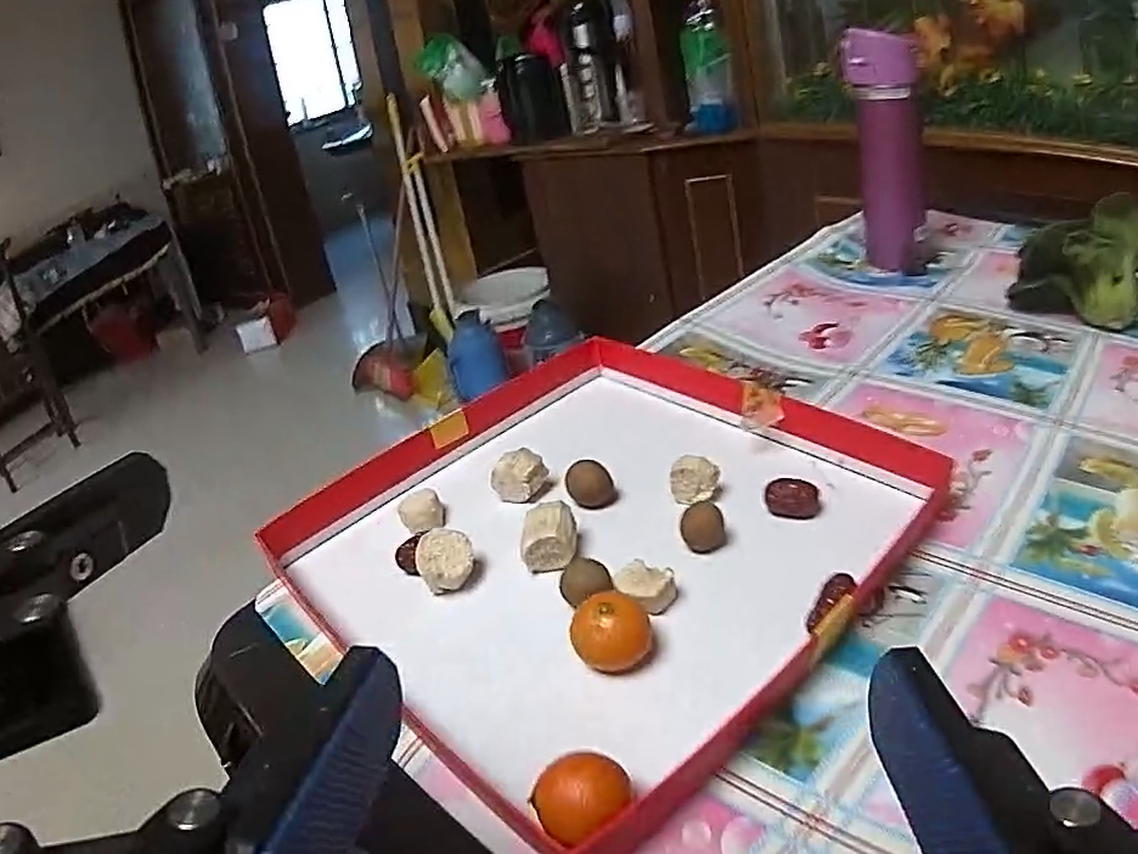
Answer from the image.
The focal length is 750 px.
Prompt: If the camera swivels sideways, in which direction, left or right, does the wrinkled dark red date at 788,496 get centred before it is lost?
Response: Right.

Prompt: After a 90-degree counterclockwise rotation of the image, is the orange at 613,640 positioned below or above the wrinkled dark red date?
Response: Below.

